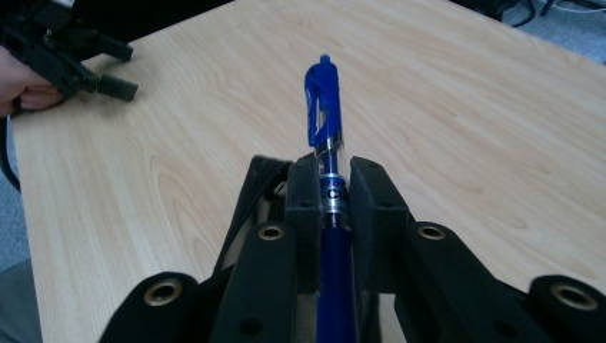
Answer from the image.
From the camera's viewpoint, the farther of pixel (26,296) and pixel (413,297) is pixel (26,296).
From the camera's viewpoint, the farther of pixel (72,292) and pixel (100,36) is pixel (100,36).
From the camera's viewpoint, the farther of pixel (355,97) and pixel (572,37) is pixel (572,37).
